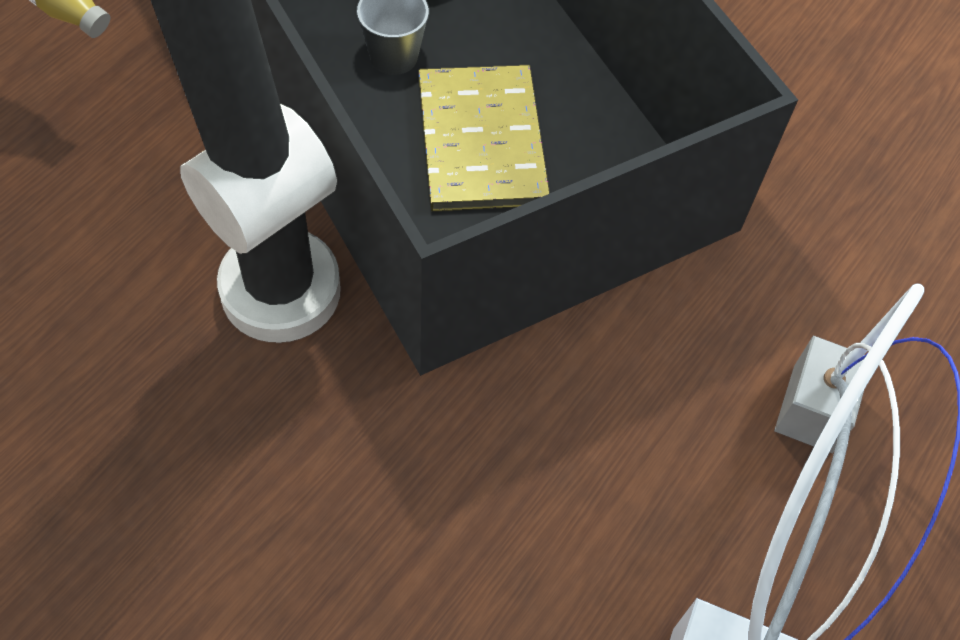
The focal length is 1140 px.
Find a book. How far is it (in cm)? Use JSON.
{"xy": [481, 138], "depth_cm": 129.5}
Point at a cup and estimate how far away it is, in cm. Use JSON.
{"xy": [393, 21], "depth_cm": 136.2}
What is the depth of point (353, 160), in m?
1.05
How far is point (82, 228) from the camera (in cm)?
123.2
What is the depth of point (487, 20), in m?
1.41
